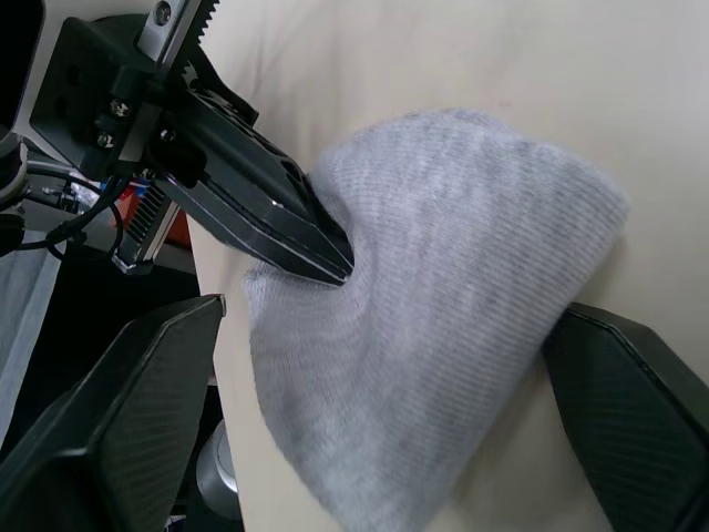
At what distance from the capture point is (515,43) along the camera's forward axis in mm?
116

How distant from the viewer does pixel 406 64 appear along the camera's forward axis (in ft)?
0.51

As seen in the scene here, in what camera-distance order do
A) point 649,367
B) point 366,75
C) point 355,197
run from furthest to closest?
point 366,75, point 355,197, point 649,367

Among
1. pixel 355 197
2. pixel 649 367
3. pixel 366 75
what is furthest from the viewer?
pixel 366 75

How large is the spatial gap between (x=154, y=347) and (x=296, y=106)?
17.6 centimetres

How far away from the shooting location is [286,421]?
103mm

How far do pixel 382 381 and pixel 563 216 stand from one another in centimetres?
4.5

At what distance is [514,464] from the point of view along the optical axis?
0.276 feet

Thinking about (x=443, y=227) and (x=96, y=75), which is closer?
(x=443, y=227)

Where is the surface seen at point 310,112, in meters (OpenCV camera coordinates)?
(-0.019, -0.072, 0.204)

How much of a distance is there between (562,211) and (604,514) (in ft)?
0.18

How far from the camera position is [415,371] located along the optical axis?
0.261 feet

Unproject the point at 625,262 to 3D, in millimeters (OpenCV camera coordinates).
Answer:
(52, -1, 80)

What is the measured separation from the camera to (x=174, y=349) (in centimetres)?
7.3

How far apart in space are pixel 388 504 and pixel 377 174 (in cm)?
7.0

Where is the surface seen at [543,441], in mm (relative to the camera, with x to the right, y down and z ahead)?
(37, 34, 83)

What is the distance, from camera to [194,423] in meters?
0.08

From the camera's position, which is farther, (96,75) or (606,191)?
(96,75)

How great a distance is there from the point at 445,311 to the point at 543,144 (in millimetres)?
36

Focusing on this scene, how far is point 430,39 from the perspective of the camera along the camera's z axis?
0.15m

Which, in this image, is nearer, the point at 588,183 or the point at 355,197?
the point at 588,183

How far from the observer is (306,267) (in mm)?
112

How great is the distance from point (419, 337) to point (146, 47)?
0.11 m
